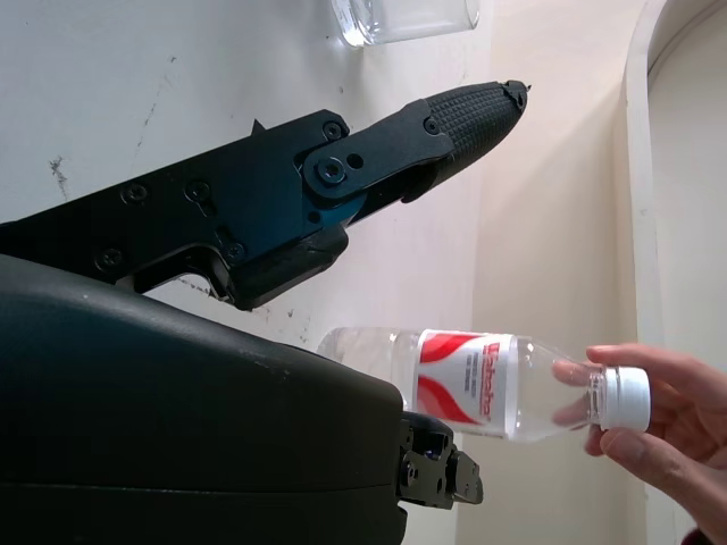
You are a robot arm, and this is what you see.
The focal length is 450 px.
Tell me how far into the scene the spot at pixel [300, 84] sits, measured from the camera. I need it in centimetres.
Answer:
Its depth is about 24.4 centimetres.
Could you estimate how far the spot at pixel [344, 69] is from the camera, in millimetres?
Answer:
That's 293 millimetres.
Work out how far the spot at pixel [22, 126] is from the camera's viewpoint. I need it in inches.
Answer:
Close to 4.6 inches.
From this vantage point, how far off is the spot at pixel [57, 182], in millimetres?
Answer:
It's about 126 millimetres away.
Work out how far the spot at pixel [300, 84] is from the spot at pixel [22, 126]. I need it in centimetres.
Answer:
They're about 15.1 centimetres apart.
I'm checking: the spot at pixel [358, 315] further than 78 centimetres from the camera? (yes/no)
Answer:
No.
